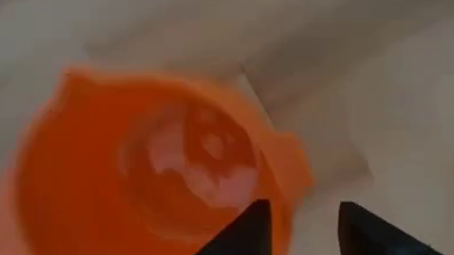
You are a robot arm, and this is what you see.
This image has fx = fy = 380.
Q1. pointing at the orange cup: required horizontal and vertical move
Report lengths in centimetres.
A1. left: 6.3 centimeters and up: 0.3 centimeters

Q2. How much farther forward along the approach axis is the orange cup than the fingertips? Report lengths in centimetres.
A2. 5.3 centimeters

